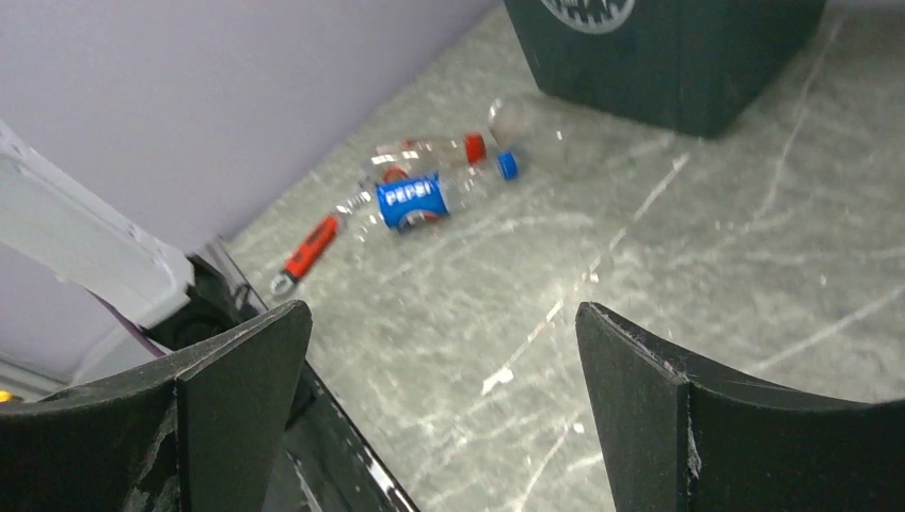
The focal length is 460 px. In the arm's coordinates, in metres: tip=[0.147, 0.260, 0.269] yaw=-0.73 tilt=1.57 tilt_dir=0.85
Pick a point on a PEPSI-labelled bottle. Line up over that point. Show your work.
PEPSI-labelled bottle: pixel (419, 200)
Where the gripper would land: (594, 493)
Offset right in the picture ~ -0.139 m
Offset up in the picture ~ 0.316 m
Picture right, in the arm's axes = (cos(yaw), sin(yaw)) = (cos(-0.73), sin(-0.73)) = (0.745, -0.667)
Picture up, in the arm's axes = (-sin(yaw), cos(yaw)) = (0.667, 0.745)
Move = offset right * picture right + offset up * picture up = -0.139 * (0.745, -0.667) + 0.316 * (0.667, 0.745) = (0.107, 0.328) m
Goal = tip + move = (0.147, 0.260) + (0.107, 0.328) = (0.254, 0.588) m
Distance to move = sqrt(0.107**2 + 0.328**2) = 0.345 m
Already lined up (within 0.02 m)? 0.345 >= 0.02, so no
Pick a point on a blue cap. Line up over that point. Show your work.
Blue cap: pixel (507, 164)
Where the gripper would land: (594, 493)
Offset right in the picture ~ -0.036 m
Offset up in the picture ~ 0.353 m
Picture right, in the arm's axes = (cos(yaw), sin(yaw)) = (cos(-0.73), sin(-0.73)) = (0.745, -0.667)
Picture up, in the arm's axes = (-sin(yaw), cos(yaw)) = (0.667, 0.745)
Move = offset right * picture right + offset up * picture up = -0.036 * (0.745, -0.667) + 0.353 * (0.667, 0.745) = (0.209, 0.287) m
Goal = tip + move = (0.147, 0.260) + (0.209, 0.287) = (0.356, 0.547) m
Distance to move = sqrt(0.209**2 + 0.287**2) = 0.355 m
Already lined up (within 0.02 m)? 0.355 >= 0.02, so no
